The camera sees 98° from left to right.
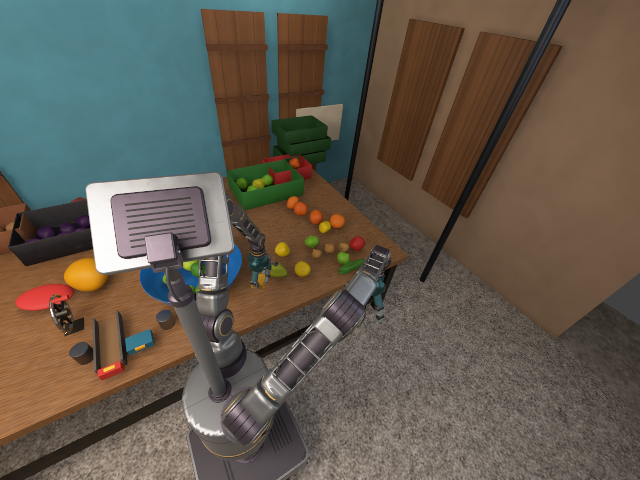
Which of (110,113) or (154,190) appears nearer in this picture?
(154,190)

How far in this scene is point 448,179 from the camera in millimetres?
3259

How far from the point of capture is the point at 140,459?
187.9cm

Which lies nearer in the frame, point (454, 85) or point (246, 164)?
point (454, 85)

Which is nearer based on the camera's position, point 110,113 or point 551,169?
point 551,169

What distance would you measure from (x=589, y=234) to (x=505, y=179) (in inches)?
32.13

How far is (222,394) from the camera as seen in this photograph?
1.112m

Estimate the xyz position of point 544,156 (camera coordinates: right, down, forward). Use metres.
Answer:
(1.958, -0.728, 2.443)

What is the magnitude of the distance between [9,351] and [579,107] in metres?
4.118

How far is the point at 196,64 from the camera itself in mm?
2784

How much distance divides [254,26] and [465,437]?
4.079 m

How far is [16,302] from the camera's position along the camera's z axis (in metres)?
1.717

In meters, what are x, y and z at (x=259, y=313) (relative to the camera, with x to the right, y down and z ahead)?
(-0.403, 0.489, 1.863)

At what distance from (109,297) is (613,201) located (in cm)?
372.9

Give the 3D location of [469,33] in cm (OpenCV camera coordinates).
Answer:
(141.9, -196.0, 265.7)

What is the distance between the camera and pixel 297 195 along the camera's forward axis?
9.508ft

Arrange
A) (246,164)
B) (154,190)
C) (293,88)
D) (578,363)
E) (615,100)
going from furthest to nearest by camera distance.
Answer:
(246,164)
(293,88)
(578,363)
(615,100)
(154,190)

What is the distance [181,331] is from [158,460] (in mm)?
960

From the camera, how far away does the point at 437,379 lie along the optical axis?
2.433 m

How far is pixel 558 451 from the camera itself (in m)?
2.108

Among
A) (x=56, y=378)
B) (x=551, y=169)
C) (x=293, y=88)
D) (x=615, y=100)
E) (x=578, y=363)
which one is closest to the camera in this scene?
(x=56, y=378)

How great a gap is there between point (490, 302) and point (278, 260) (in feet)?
8.029

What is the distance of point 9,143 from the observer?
7.985ft
